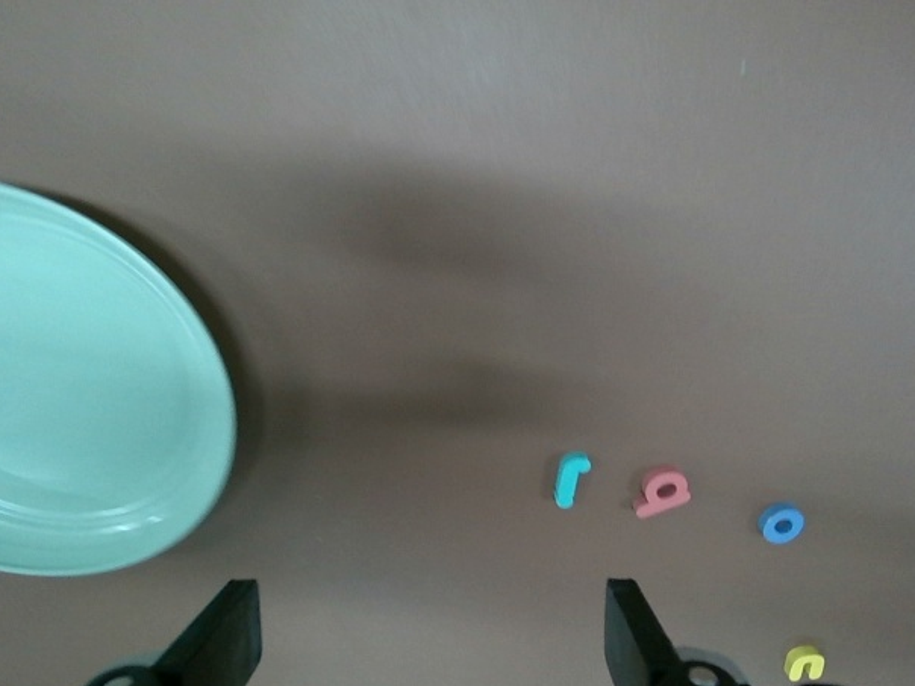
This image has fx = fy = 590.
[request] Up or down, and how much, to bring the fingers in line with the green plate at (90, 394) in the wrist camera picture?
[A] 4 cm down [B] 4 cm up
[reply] B
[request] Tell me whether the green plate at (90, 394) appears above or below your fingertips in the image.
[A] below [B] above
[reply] B
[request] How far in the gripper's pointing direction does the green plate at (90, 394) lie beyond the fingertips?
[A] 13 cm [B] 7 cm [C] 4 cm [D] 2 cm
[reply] A
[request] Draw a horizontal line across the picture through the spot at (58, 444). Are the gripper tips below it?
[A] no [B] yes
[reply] B
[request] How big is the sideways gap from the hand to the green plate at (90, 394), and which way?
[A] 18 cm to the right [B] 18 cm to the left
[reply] B
